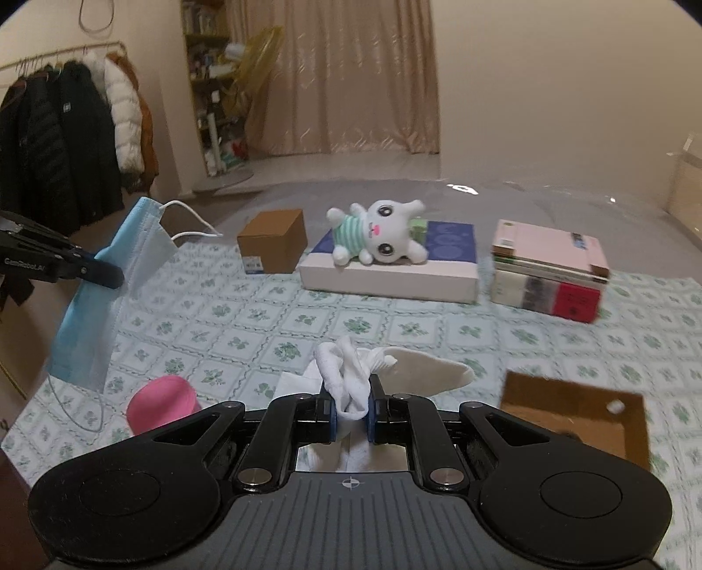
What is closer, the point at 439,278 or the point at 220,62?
the point at 439,278

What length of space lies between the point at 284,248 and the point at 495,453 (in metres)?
0.697

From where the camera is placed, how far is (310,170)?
169.2 centimetres

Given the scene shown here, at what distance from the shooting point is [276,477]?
0.056 metres

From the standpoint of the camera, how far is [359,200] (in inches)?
44.02

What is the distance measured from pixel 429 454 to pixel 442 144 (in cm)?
139.7

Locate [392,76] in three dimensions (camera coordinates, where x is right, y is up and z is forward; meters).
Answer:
(0.260, 1.401, 1.668)

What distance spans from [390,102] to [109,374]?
2.039 m

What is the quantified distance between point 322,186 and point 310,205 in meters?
0.251

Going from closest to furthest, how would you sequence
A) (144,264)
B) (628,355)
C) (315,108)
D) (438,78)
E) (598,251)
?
(144,264) → (628,355) → (598,251) → (438,78) → (315,108)

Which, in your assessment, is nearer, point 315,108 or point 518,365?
point 518,365

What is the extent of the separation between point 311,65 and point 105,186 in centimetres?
155.4

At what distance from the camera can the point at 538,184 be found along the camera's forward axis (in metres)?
1.171

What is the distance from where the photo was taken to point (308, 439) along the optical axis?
0.287 feet

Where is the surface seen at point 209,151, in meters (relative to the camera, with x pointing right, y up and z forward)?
(-0.892, 0.967, 1.799)

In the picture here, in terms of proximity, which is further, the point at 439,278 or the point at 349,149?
the point at 349,149

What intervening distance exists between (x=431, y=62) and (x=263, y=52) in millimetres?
943

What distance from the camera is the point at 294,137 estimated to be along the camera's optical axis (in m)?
2.074

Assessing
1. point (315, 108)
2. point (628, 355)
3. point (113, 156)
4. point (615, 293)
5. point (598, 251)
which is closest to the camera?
point (628, 355)

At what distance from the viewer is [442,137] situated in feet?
3.942

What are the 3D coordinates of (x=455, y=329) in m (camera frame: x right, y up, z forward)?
(0.179, -0.044, 0.537)

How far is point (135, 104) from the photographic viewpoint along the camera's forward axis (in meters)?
0.905

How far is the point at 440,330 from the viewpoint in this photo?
54.0 centimetres
